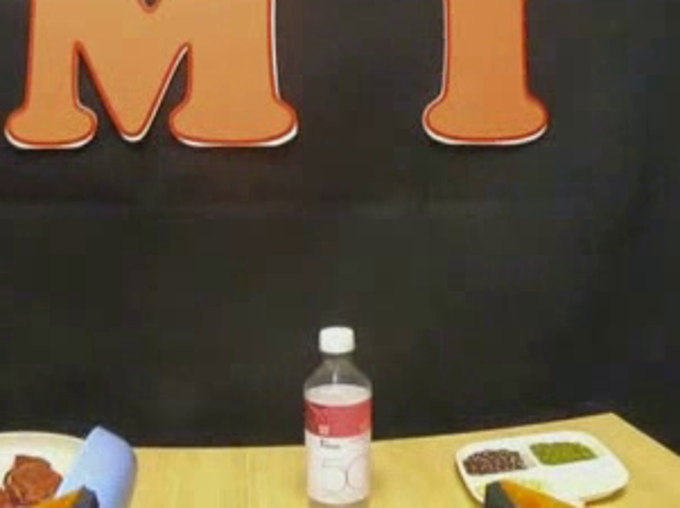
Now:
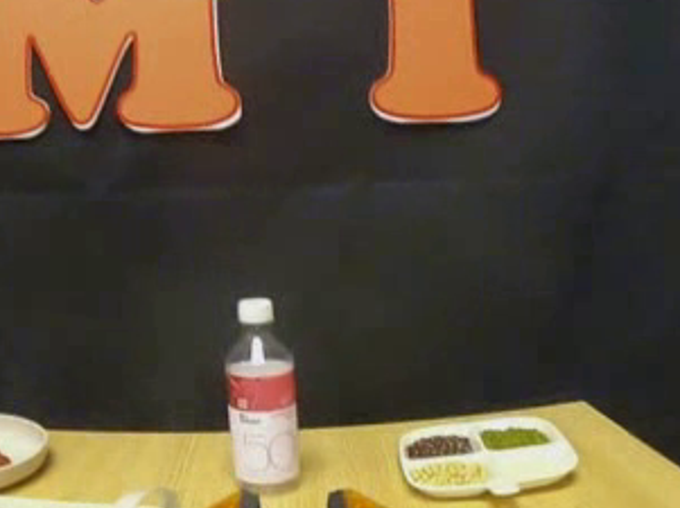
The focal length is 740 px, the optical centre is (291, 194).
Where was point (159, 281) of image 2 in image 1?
[204, 296]
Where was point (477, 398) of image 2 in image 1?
[511, 411]
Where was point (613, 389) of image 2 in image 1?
[636, 403]
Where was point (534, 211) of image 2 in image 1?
[572, 232]
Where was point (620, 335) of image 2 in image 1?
[643, 352]
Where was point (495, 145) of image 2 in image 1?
[539, 168]
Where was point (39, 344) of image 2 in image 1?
[79, 359]
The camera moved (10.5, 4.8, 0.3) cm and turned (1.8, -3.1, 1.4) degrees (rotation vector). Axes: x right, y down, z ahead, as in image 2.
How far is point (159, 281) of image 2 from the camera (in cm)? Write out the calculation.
In image 1: (204, 296)
Lens distortion: too large to triangulate
Depth ≈ 83.6 cm
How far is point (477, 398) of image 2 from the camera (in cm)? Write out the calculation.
In image 1: (511, 411)
Lens distortion: too large to triangulate
Depth ≈ 81.4 cm
